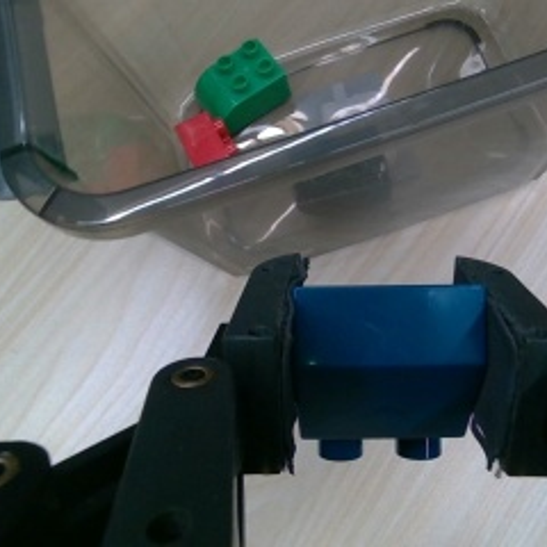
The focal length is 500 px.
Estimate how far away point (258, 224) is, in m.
0.20
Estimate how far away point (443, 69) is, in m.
0.28
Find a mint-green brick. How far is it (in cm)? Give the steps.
Position in the image: (242, 85)
Edges: (221, 57), (260, 115)
Span in the image = √((260 − 221)² + (115 − 57)²) = 70 px
Actual span ≈ 3.7 cm
Distance from the camera = focal length × actual span ÷ span in the image = 500 × 3.7 ÷ 70 = 26.4 cm
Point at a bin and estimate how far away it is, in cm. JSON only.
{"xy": [450, 90], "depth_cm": 13.5}
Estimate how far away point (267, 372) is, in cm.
7.6
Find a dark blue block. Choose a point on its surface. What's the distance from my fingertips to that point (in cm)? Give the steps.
Where the fingertips would meet: at (379, 306), depth ≈ 11.4 cm
Dark blue block: at (388, 340), depth ≈ 8.8 cm
Ahead = object depth − fingertip depth = 8.8 − 11.4 = -2.6 cm
Right of the fingertips ≈ 0.0 cm
Down from the fingertips ≈ 0.4 cm
Total distance = √(ahead² + right² + down²) = √((-2.6)² + 0.0² + 0.4²) = 2.6 cm
